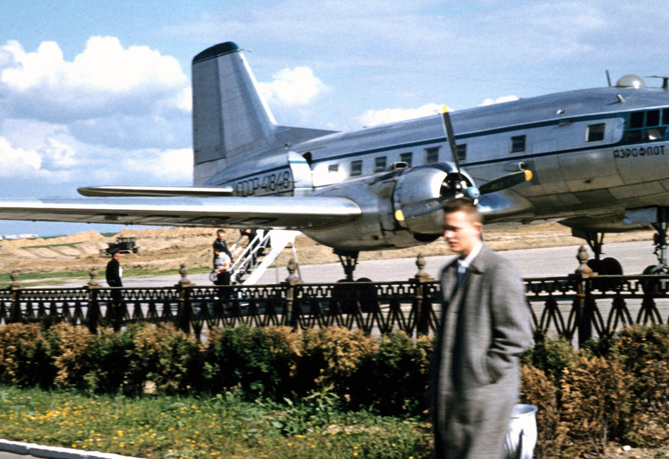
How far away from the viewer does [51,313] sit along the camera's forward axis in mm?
17228

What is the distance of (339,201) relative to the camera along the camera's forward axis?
25.6m

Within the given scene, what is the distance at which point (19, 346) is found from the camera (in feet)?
51.1

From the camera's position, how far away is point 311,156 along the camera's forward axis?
29.5 meters

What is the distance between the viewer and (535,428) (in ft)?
21.2

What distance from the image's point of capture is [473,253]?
5529mm

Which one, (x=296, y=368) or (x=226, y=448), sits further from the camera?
(x=296, y=368)

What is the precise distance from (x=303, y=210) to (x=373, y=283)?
1227cm

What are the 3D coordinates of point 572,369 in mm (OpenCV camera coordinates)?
(2011, 1183, 8582)

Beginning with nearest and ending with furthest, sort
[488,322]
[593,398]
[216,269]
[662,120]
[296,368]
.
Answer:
1. [488,322]
2. [593,398]
3. [296,368]
4. [662,120]
5. [216,269]

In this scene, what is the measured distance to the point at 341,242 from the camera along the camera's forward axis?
26.3 metres

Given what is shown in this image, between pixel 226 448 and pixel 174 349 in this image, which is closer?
pixel 226 448

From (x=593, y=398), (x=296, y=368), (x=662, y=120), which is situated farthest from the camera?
(x=662, y=120)

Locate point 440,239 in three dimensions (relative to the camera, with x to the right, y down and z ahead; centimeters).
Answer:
(453, 44, 4329)

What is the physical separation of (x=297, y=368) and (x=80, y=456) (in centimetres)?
308

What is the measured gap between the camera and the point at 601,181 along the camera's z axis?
22.9m

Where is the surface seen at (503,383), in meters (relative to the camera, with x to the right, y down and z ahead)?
(0.90, 0.81, 5.38)

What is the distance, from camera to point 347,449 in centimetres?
881

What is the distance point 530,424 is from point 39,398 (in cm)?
940

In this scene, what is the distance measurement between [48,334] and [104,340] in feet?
4.08

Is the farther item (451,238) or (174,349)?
(174,349)

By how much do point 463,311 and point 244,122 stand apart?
32.9 meters

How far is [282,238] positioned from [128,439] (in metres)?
19.5
